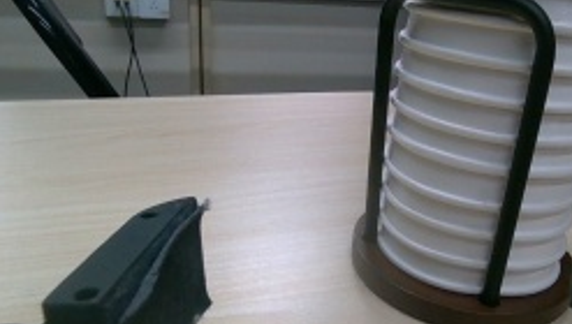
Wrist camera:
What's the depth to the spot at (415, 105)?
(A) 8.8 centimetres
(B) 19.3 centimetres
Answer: B
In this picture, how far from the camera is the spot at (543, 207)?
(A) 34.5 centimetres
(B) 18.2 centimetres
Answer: B
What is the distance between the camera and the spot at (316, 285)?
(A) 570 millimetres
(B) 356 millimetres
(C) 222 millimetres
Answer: C
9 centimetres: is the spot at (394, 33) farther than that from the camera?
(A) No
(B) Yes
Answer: B
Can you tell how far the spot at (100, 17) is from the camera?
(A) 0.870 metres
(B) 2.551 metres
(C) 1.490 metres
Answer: C
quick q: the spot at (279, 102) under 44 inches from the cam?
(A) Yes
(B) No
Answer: A
